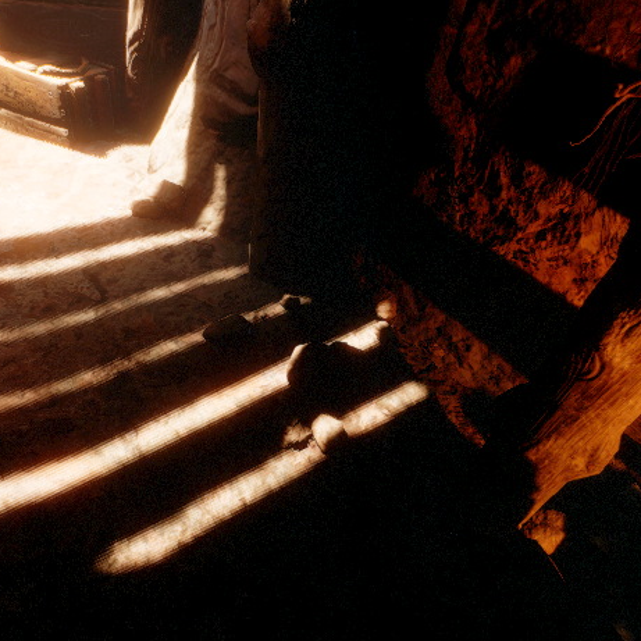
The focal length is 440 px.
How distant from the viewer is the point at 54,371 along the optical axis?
219 centimetres

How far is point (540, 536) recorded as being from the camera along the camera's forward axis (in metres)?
1.85

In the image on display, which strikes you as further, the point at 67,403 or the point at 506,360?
the point at 506,360

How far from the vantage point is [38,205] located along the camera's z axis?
120 inches

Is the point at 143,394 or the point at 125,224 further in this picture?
the point at 125,224

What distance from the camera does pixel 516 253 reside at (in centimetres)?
220

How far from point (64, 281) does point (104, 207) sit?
0.77 m

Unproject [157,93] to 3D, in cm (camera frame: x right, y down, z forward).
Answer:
(-127, -177, 384)

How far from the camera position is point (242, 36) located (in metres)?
2.87

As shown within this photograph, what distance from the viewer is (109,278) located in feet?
8.90

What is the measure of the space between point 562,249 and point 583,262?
0.11m

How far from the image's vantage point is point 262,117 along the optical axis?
7.94ft

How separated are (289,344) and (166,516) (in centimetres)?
115

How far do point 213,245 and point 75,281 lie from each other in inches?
33.7

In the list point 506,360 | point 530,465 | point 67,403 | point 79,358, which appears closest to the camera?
point 530,465

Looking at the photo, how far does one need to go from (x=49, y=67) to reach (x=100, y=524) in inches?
126

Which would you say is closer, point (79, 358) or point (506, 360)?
point (79, 358)

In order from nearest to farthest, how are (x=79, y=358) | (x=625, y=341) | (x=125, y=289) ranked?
1. (x=625, y=341)
2. (x=79, y=358)
3. (x=125, y=289)

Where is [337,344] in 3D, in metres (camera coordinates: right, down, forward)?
(0.10, 0.14, 2.44)

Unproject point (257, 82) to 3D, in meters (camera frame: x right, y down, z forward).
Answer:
(-0.36, -1.42, 2.89)

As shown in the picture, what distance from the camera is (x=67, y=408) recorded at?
6.66 feet

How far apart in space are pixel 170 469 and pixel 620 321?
69.3 inches

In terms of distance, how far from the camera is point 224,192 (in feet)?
10.5
